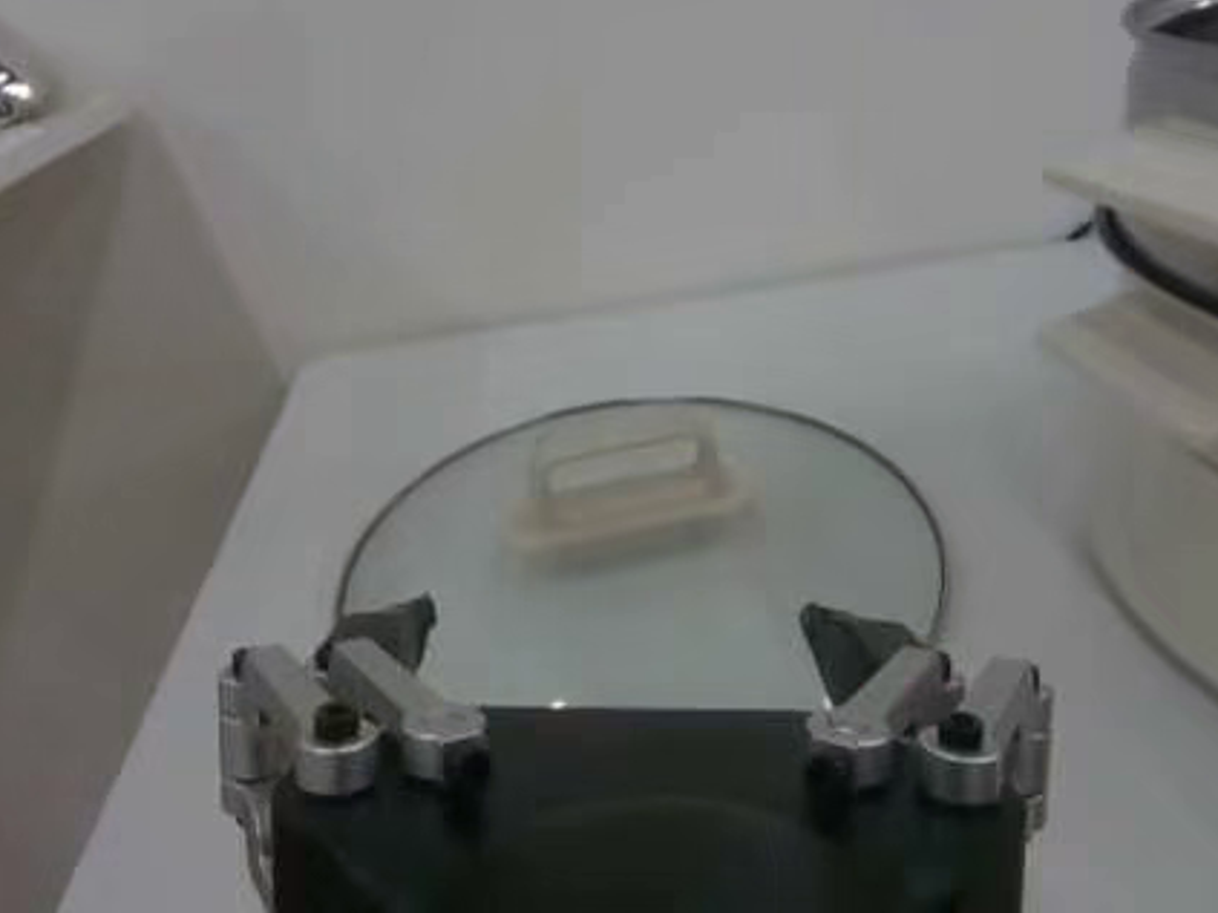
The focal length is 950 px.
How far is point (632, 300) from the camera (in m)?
0.712
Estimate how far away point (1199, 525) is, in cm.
31.6
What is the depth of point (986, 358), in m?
0.572
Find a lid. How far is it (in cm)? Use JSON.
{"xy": [623, 540], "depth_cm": 46.3}
